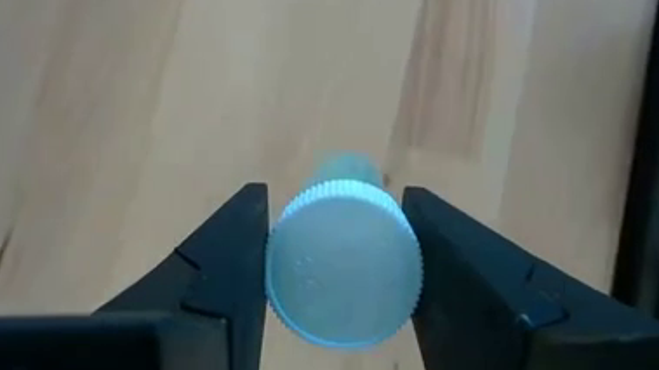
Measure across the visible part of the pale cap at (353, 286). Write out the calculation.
True span: about 2.6 cm
Edges: (297, 193), (385, 339)
Span in the image = sqrt((385 - 297)^2 + (339 - 193)^2) = 170 px
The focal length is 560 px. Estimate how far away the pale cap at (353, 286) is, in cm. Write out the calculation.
Depth = focal length * true span / span in the image = 560 * 2.6 / 170 = 8.6 cm
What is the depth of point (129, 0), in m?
0.226
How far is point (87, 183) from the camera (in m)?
0.217
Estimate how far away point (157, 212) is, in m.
0.216
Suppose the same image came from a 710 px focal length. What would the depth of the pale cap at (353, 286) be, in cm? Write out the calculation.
Depth = focal length * true span / span in the image = 710 * 2.6 / 170 = 10.9 cm
